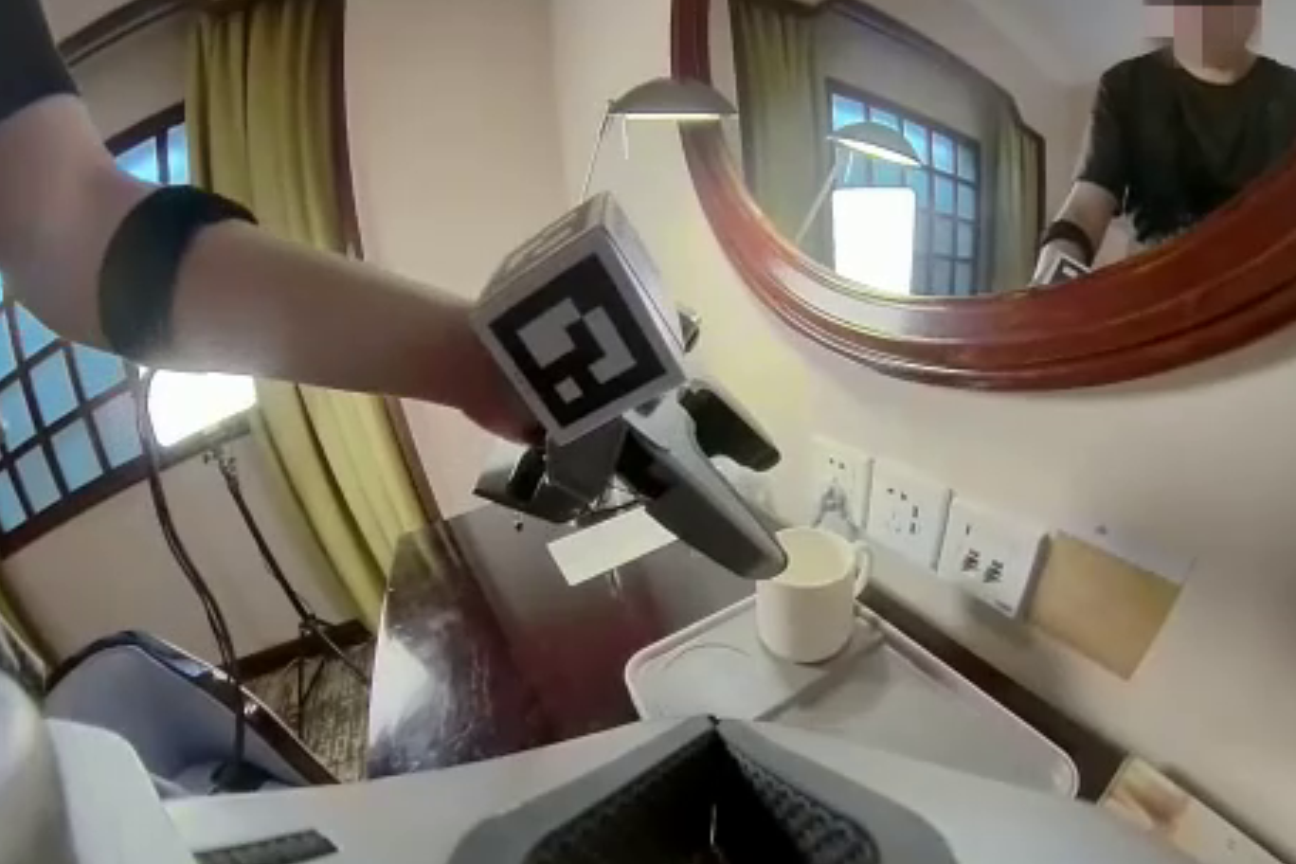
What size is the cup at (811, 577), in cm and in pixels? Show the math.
True size ≈ 11.6 cm
Edges: (792, 660), (822, 530)
Size in pixels = sqrt((822 - 792)^2 + (660 - 530)^2) = 133 px
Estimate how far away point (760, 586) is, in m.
0.35
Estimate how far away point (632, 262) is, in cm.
14.3
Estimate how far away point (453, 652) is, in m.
0.43
